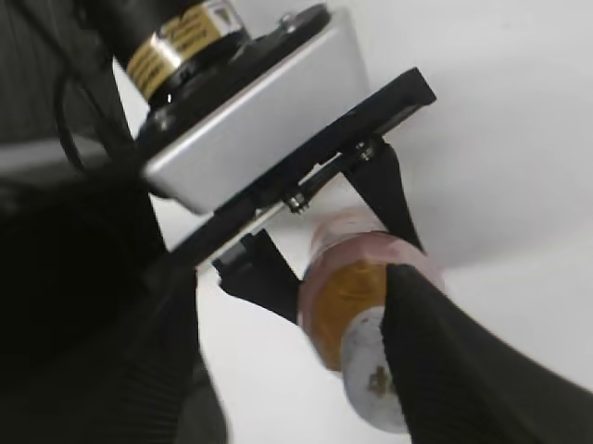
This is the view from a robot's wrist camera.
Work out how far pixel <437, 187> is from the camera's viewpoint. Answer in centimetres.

The camera is 33.4 centimetres from pixel <437, 187>.

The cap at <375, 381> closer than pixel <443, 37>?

Yes.

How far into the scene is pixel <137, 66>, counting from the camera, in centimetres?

Close to 15.4 centimetres.

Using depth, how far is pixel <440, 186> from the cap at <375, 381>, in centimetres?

My estimate is 23.7 centimetres.

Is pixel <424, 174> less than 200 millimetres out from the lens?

No.

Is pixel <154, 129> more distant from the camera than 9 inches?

No.

